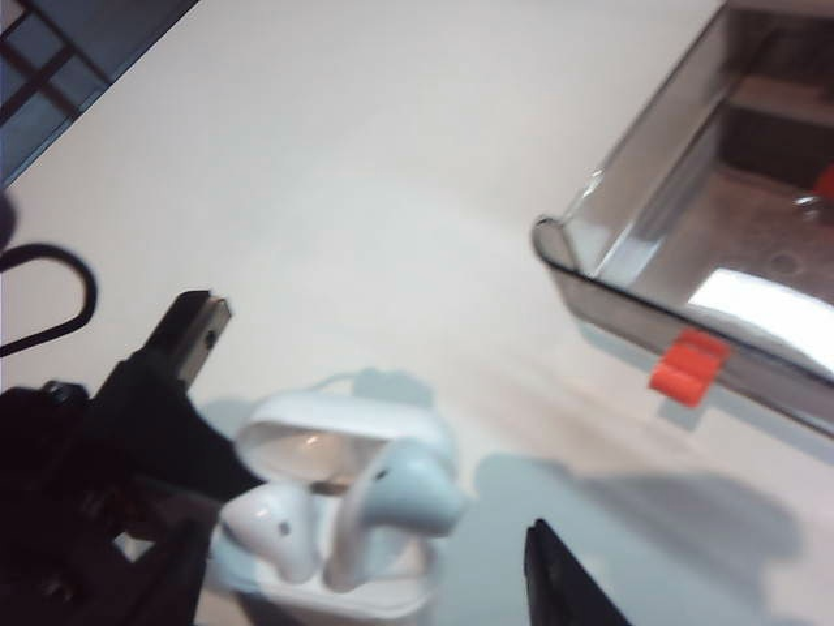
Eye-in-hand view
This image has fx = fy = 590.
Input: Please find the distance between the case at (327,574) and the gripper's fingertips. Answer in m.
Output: Around 0.013 m, I'd say.
